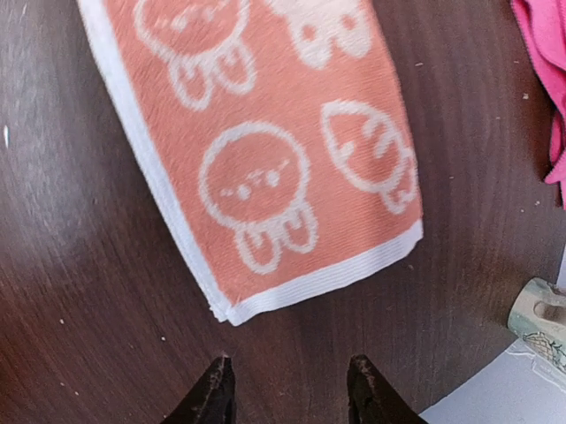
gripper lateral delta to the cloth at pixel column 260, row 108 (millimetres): 14 left
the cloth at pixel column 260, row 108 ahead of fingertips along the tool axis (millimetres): 71
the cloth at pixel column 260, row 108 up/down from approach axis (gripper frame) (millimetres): 77 up
